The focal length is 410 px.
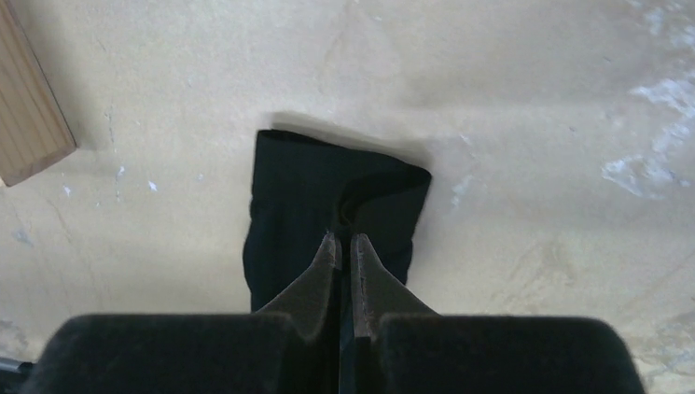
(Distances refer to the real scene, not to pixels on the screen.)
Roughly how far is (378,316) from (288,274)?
183 mm

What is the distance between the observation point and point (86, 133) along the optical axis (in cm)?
24.4

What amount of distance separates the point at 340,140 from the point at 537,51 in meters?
0.10

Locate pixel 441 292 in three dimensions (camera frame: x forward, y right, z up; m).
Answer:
(0.249, 0.058, -0.059)

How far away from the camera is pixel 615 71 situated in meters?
0.16

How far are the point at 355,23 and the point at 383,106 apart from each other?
0.04m

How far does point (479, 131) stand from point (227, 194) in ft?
0.49

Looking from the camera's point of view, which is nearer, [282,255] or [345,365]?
[345,365]

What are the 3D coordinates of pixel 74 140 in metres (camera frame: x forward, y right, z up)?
(0.250, -0.169, 0.035)

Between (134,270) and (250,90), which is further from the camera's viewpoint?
(134,270)

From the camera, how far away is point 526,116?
18.1 centimetres

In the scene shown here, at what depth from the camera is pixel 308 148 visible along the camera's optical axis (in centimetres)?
21.0

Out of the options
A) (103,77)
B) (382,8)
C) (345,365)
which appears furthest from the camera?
(103,77)

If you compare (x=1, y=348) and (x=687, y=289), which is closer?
(x=687, y=289)

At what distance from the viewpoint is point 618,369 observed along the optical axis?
3.2 centimetres

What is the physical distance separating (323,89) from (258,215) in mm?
89

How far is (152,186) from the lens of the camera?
0.26m

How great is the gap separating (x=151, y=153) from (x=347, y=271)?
0.603 ft

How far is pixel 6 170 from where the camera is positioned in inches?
8.28

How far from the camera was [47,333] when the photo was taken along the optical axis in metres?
0.40

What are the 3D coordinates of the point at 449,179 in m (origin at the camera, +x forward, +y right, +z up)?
(0.207, 0.052, 0.009)

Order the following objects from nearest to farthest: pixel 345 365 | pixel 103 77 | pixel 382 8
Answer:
pixel 345 365 < pixel 382 8 < pixel 103 77

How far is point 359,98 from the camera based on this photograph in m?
0.19
